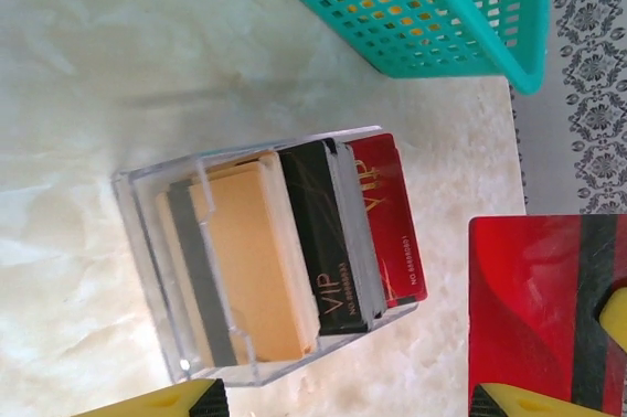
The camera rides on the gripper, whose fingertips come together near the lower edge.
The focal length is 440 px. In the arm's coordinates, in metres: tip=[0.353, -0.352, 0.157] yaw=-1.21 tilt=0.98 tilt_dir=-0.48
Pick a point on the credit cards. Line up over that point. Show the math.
Credit cards: pixel (331, 241)
Spot straight below the gripper: (109, 348)
Offset right in the picture ≈ 0.067 m
Offset up in the picture ≈ 0.048 m
Picture right, in the arm's axes = (cos(yaw), sin(yaw)) = (cos(-1.21), sin(-1.21)) = (0.353, -0.936)
Picture up, in the arm's axes = (-sin(yaw), cos(yaw)) = (0.936, 0.353)
Move = offset right × picture right + offset up × picture up = 0.067 × (0.353, -0.936) + 0.048 × (0.936, 0.353) = (0.069, -0.046) m
Target = tip + move = (0.353, -0.352) + (0.069, -0.046) = (0.422, -0.398) m
Length of the move = √(0.069² + (-0.046)²) = 0.083 m
Lined up to begin with (within 0.02 m)? 0.083 ≥ 0.02, so no
